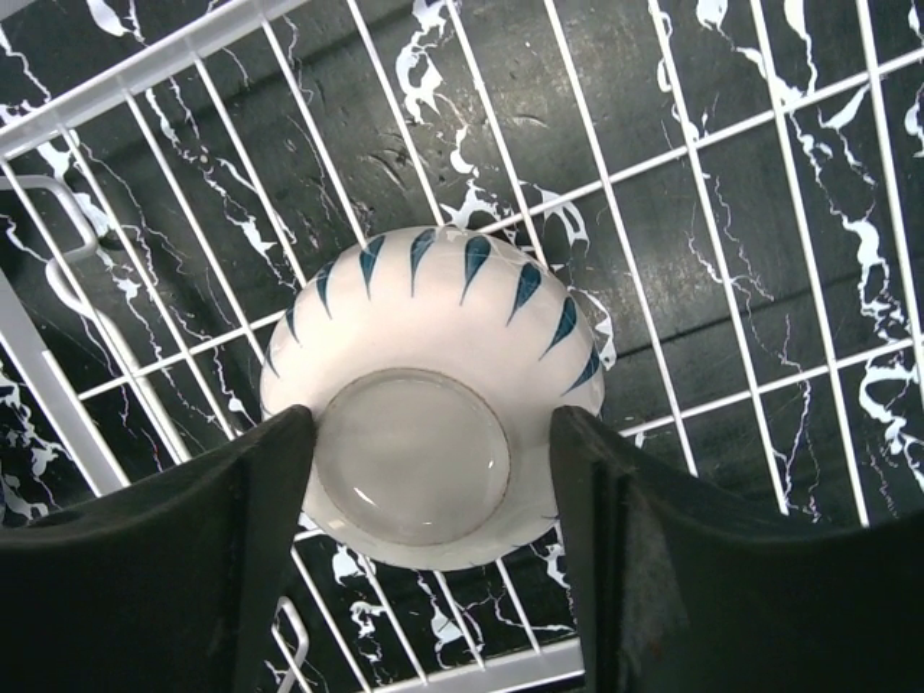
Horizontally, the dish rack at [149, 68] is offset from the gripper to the left.
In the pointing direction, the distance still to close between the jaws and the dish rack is 9.5 cm.
